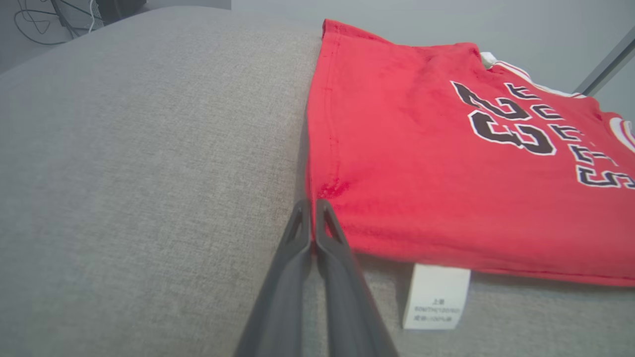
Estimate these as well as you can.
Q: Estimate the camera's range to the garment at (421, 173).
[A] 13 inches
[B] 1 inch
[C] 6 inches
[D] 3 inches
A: [C] 6 inches
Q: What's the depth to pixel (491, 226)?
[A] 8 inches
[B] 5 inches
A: [B] 5 inches
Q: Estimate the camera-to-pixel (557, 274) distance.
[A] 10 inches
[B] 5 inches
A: [B] 5 inches
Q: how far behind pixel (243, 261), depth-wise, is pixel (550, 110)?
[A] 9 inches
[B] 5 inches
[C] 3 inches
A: [B] 5 inches
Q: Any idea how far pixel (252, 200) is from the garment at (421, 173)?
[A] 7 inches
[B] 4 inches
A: [B] 4 inches
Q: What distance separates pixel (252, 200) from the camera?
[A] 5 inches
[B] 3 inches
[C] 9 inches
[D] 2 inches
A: [A] 5 inches
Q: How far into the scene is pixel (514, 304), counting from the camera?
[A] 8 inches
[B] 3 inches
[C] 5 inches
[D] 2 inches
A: [C] 5 inches
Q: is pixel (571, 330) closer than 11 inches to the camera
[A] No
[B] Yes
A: [B] Yes
